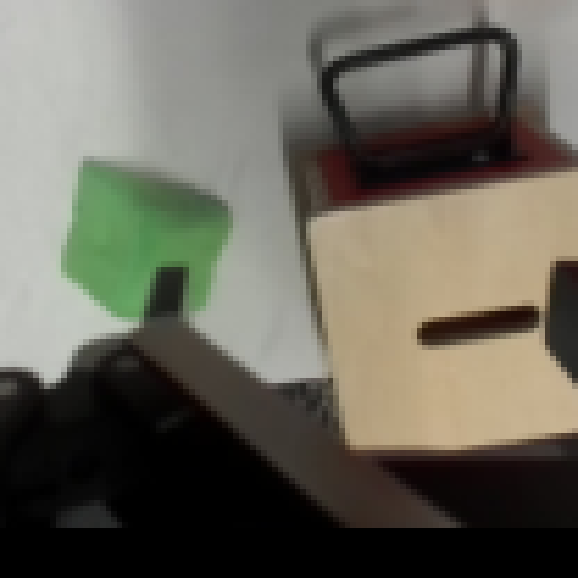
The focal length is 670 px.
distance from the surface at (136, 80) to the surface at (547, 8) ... 24.3 cm.
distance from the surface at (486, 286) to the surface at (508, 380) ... 6.0 cm.
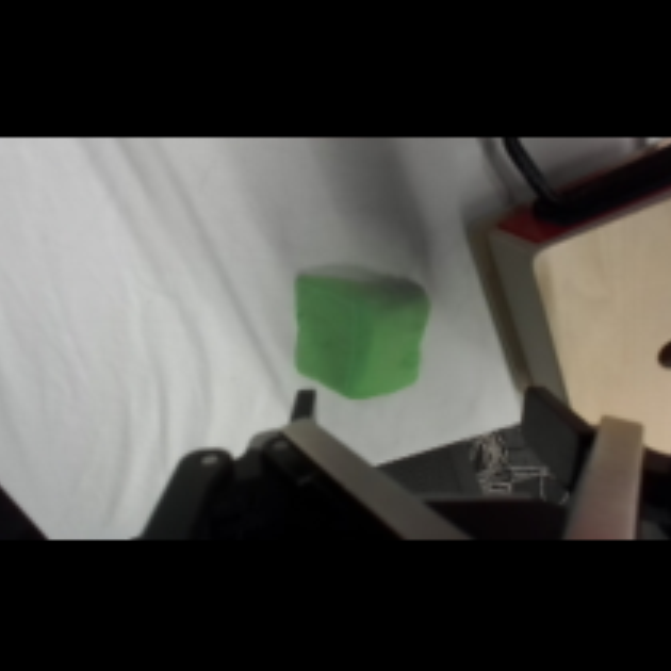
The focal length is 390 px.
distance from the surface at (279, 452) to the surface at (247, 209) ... 21.6 cm.
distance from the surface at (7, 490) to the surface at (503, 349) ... 48.6 cm.
